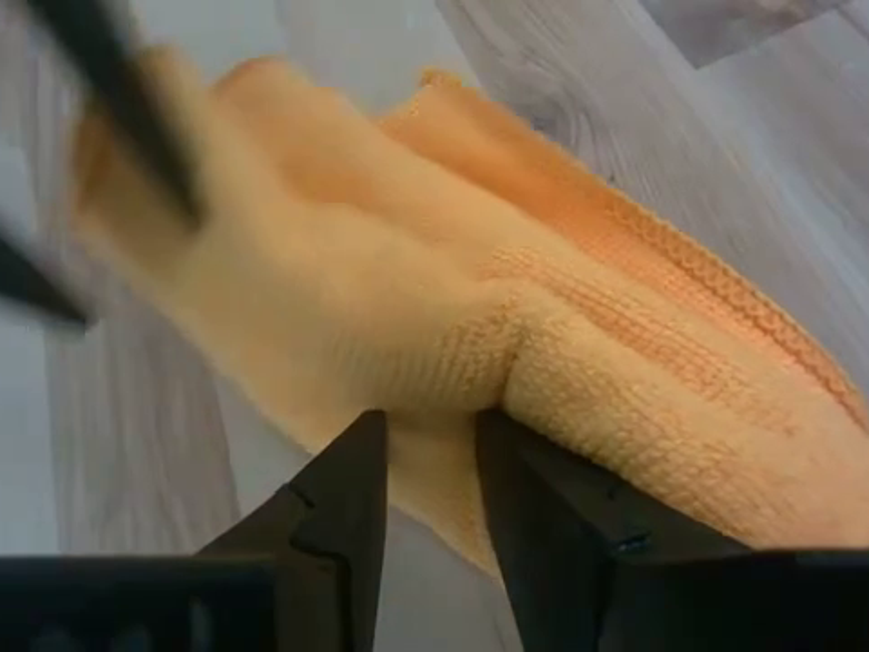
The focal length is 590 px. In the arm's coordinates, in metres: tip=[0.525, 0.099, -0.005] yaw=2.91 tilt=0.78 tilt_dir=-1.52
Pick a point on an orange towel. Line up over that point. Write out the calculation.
Orange towel: at (522, 363)
Going straight down, the gripper lands at: (433, 428)
Offset right in the image: about 0.017 m
Offset up in the image: about 0.004 m
Image right, in the arm's axes = (cos(yaw), sin(yaw)) = (cos(2.91), sin(2.91)) = (-0.973, 0.230)
Image up, in the arm's axes = (-sin(yaw), cos(yaw)) = (-0.230, -0.973)
Move = offset right * image right + offset up * image up = 0.017 * (-0.973, 0.230) + 0.004 * (-0.230, -0.973) = (-0.017, 0.000) m
New position = tip + move = (0.525, 0.099) + (-0.017, 0.000) = (0.508, 0.099) m
Distance to move = sqrt((-0.017)^2 + 0.000^2) = 0.017 m
Lined up to begin with (within 0.02 m)? 0.017 < 0.02, so yes
